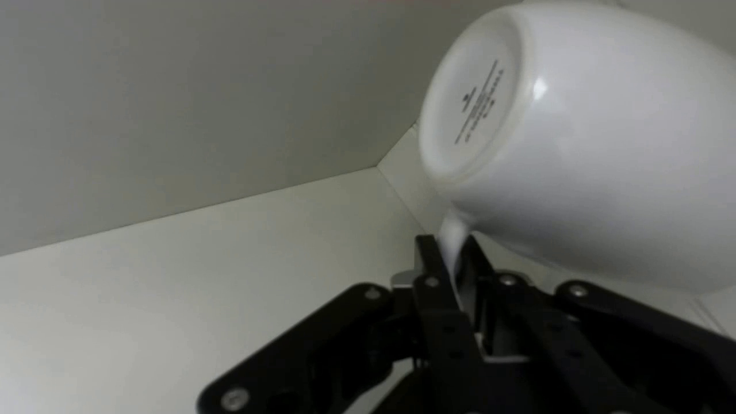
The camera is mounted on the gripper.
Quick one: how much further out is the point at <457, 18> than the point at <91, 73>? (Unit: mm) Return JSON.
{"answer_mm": 92}

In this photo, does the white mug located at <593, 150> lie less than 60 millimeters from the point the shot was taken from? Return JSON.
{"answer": false}

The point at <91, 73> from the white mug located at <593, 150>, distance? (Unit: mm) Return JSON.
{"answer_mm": 138}

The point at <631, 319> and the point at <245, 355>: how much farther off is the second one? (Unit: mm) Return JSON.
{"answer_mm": 79}

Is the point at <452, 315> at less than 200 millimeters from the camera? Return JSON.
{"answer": true}

